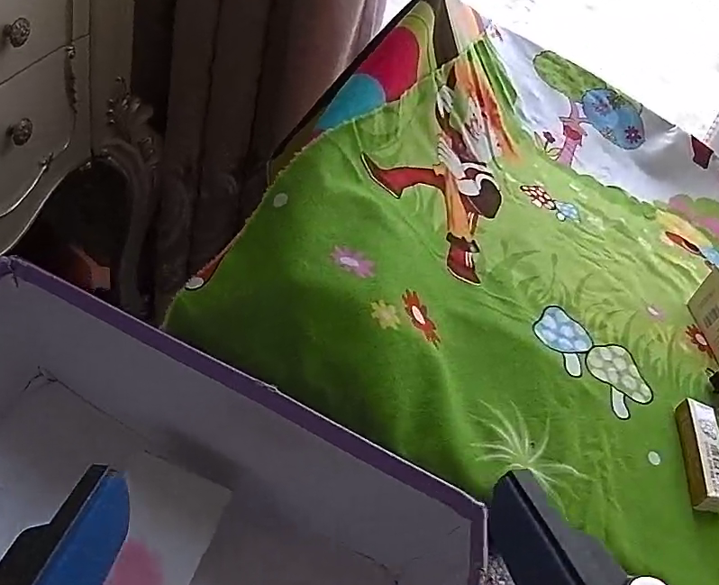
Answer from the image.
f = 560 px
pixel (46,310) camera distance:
28.6 cm.
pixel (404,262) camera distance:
32.8 cm.
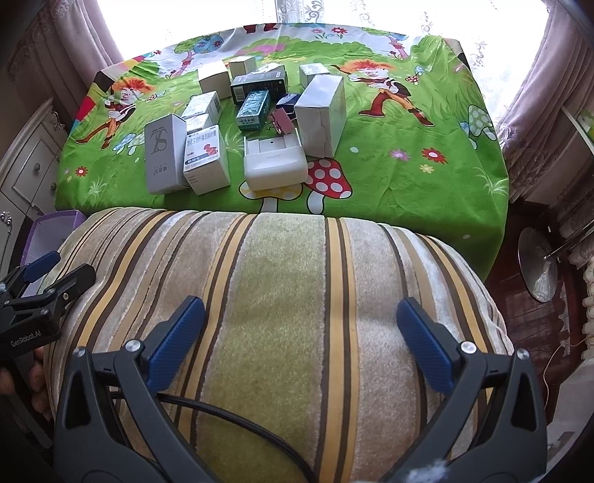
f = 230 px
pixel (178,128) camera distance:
20.8 cm.
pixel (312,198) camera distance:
22.1 cm.
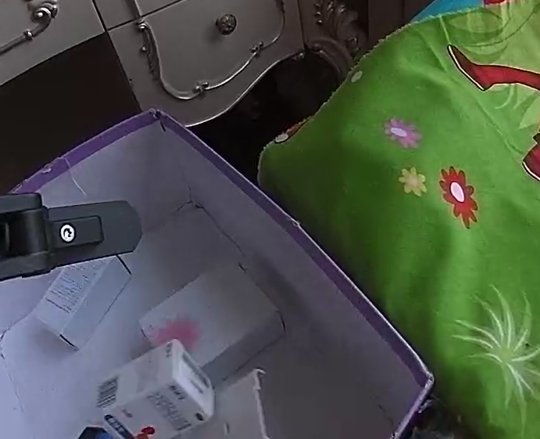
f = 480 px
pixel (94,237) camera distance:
14.6 cm.
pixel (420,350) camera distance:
22.9 cm.
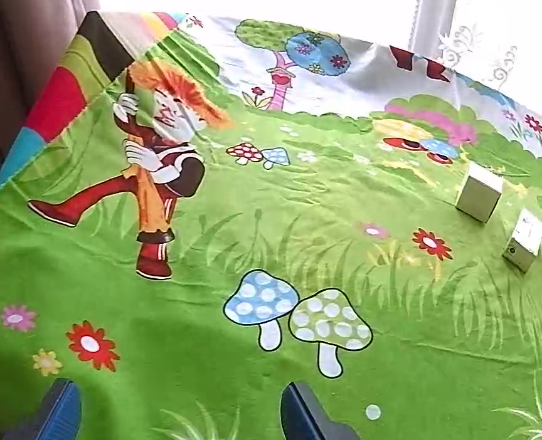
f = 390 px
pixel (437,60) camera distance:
60.9 cm.
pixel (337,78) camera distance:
55.4 cm.
